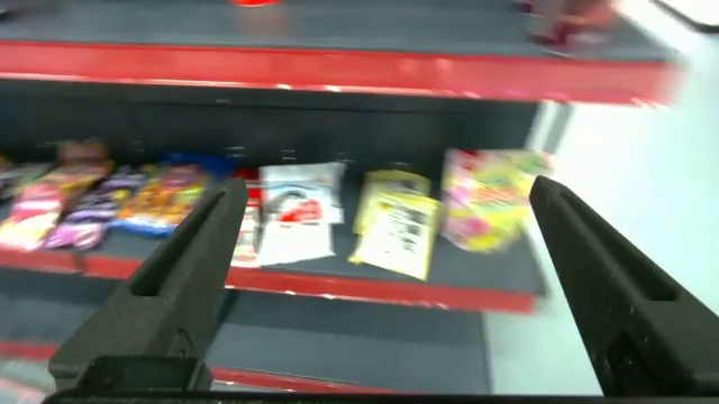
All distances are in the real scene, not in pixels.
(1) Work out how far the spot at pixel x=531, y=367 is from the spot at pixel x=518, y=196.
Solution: ~702 mm
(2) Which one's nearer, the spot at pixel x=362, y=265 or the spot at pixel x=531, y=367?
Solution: The spot at pixel x=362, y=265
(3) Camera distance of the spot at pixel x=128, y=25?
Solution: ~458 mm
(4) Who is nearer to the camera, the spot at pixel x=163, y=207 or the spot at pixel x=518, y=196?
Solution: The spot at pixel x=518, y=196
